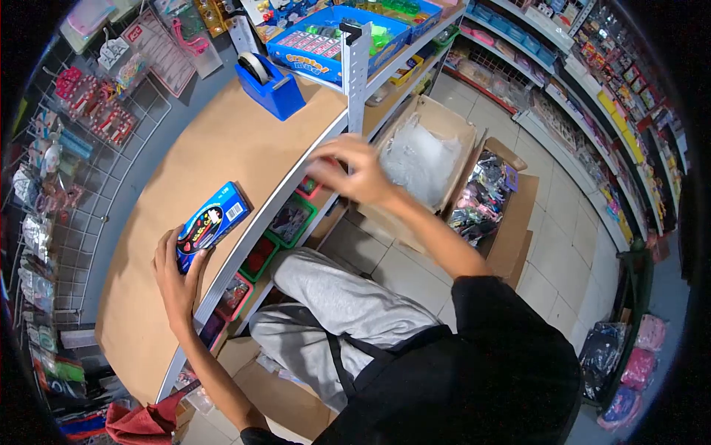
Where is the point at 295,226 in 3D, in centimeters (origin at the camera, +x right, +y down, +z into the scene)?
(-14.0, -0.1, 59.5)

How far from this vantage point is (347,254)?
1097mm

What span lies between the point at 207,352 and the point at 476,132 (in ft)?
2.87

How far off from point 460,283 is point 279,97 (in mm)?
423

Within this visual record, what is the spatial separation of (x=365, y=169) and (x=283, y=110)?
0.20 meters

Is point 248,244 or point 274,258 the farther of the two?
point 274,258

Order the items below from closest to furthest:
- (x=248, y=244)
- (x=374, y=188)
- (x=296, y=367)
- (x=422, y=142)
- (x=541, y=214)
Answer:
(x=374, y=188) < (x=248, y=244) < (x=296, y=367) < (x=422, y=142) < (x=541, y=214)

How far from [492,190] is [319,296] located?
653mm

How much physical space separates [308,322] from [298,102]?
0.57m

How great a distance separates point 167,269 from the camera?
0.878 ft

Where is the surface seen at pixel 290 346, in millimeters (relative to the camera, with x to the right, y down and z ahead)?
(-152, 314, 526)

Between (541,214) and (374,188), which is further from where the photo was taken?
(541,214)

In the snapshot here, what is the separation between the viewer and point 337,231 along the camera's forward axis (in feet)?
3.63

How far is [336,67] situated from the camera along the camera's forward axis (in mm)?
338

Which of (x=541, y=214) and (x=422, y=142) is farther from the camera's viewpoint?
(x=541, y=214)

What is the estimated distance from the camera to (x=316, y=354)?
49.1cm

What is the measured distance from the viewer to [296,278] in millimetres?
508

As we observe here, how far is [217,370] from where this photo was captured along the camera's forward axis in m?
0.28

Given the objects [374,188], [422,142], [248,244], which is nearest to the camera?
[374,188]

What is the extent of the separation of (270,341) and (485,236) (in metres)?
0.74

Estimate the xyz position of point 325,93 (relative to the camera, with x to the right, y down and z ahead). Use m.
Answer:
(-0.043, -0.251, 0.380)

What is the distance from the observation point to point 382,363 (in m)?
0.40

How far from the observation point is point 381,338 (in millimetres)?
445
